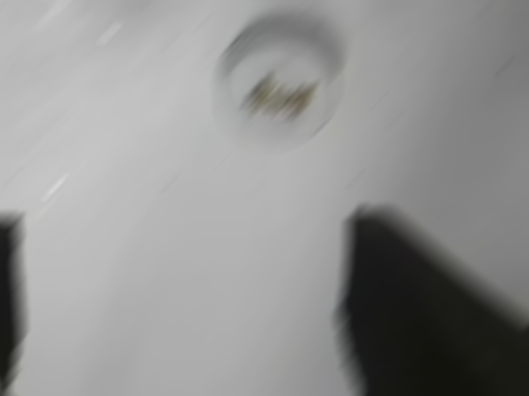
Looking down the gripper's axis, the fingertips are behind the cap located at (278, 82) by 57 millimetres.
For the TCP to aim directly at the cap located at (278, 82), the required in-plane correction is 24 millimetres to the right and 11 millimetres up.
